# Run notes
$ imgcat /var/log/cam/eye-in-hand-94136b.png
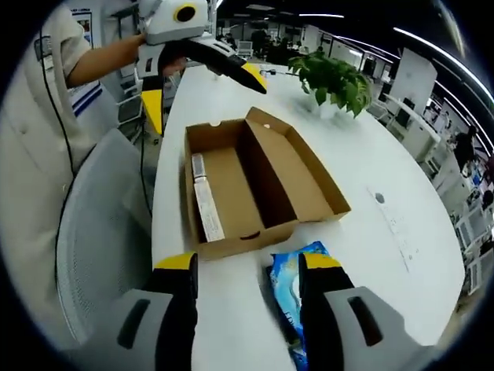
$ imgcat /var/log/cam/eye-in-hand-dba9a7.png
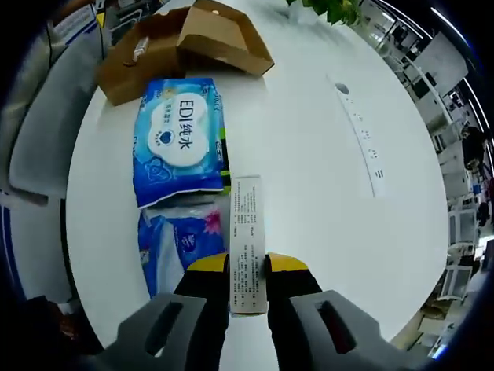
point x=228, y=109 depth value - 23.7 centimetres
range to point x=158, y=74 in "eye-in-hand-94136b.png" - 12.7 centimetres
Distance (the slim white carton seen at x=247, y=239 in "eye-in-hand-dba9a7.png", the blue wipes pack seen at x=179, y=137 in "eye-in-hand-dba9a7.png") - 13.3 centimetres
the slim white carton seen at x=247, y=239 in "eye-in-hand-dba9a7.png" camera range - 12.2 centimetres
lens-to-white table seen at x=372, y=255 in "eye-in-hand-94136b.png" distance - 27.2 centimetres
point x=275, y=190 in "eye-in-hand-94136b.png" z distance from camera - 29.5 centimetres
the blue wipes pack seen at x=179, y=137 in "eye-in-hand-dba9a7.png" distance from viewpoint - 17.3 centimetres
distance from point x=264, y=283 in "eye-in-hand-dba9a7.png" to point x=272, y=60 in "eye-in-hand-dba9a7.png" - 30.5 centimetres
